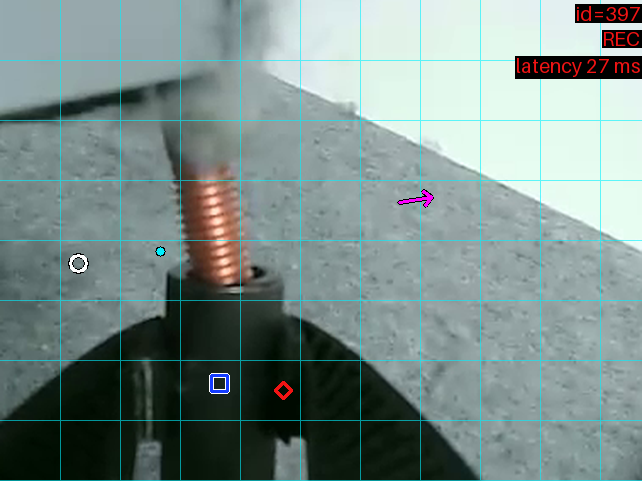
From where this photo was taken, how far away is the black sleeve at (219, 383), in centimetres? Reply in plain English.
Along the camera's viewing axis, the black sleeve at (219, 383) is 12.0 cm out.

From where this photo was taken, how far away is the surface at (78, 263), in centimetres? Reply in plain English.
From the lens, the surface at (78, 263) is about 31.8 cm away.

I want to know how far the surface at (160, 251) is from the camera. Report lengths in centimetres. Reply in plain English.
The depth of the surface at (160, 251) is 34.0 cm.

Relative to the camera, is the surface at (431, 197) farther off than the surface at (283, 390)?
Yep.

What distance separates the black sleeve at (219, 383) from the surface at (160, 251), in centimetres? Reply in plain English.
The direct distance between the black sleeve at (219, 383) and the surface at (160, 251) works out to 22.8 cm.

